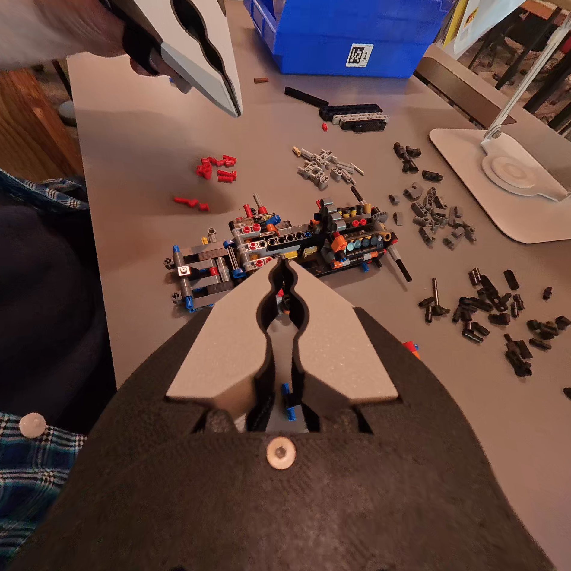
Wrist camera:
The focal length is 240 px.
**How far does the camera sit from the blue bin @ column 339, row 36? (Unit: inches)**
roughly 14.8 inches

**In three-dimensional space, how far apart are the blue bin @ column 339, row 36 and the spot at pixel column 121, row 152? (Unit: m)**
roughly 0.373 meters

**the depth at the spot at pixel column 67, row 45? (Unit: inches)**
roughly 8.5 inches

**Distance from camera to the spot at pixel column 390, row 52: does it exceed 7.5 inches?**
yes

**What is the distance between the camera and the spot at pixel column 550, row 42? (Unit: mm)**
roughly 262 millimeters

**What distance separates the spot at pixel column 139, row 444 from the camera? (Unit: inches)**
roughly 2.1 inches

